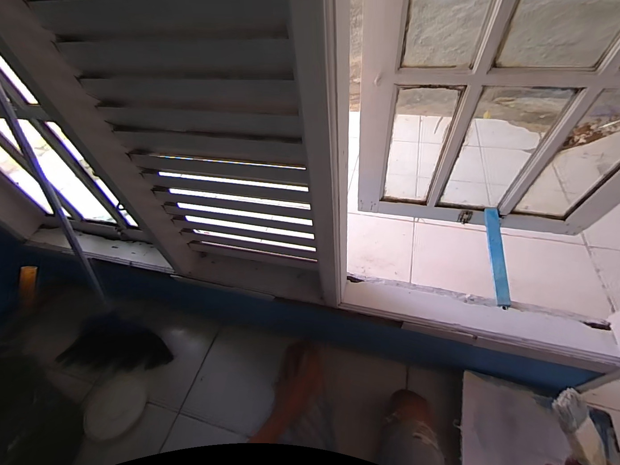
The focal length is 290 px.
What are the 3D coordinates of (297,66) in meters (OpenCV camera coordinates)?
(-0.014, -0.186, 0.325)

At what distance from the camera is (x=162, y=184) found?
720 mm

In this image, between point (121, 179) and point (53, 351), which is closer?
point (121, 179)

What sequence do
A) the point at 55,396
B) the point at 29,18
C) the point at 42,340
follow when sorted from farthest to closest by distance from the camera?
the point at 42,340 → the point at 55,396 → the point at 29,18

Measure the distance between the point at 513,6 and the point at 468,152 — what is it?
134.9cm

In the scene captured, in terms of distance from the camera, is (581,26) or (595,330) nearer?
(595,330)

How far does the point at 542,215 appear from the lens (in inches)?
31.81

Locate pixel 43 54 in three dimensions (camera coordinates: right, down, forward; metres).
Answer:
(-0.410, -0.274, 0.446)

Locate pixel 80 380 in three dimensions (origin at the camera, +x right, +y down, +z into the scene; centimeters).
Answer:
(-75.8, 49.0, 96.0)

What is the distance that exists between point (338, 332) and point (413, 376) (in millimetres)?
277

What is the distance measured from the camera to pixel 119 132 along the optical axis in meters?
0.57

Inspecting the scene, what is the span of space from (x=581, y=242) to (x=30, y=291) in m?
1.91

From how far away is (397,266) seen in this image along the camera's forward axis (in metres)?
1.18

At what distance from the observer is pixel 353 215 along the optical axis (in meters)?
1.36

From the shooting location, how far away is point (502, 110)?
1966mm

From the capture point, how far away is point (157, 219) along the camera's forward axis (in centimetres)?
73.8

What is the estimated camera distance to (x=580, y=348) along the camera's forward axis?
25.56 inches

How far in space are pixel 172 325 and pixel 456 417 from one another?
94.3 centimetres

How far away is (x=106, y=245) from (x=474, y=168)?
5.972 ft

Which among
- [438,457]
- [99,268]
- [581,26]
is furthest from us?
[581,26]

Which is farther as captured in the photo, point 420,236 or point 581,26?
point 581,26

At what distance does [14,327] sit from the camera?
104.6cm

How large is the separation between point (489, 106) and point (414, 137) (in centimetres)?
173.7
